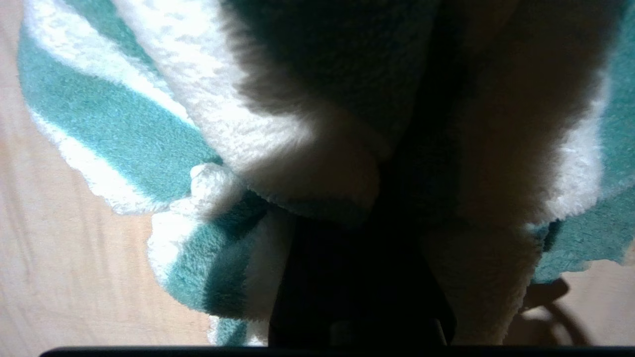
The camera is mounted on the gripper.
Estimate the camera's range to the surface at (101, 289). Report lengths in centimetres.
18.0 cm

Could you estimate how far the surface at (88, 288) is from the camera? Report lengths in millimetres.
181 mm

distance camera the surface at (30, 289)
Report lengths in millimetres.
188 mm

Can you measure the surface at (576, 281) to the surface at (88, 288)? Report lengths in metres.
0.251 m

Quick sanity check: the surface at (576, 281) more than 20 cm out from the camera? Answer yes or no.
no

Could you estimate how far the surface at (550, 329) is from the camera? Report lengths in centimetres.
15.1 cm

